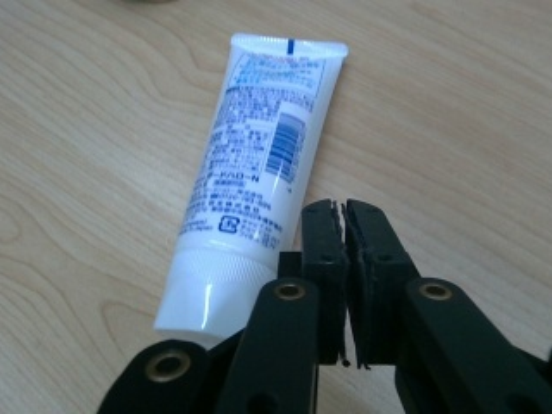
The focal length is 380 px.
Prompt: Say the depth of point <471, 30>. Measure in cm.
Response: 20.0

Prompt: From this vantage point, how far off is point <351, 156>, in cm?
Response: 17.3

Prompt: Distance from camera to point <109, 342>: does it exceed 7 centimeters? (Y/N)
Response: Y.

Prompt: Estimate depth: point <147, 242>. Measure in cm.
Response: 16.5

Prompt: How far does the camera sit from point <373, 190>, in cm?
Response: 16.5

Prompt: Under 8.2 centimeters from the camera, point <470, 107>? (Y/N)
Response: N.

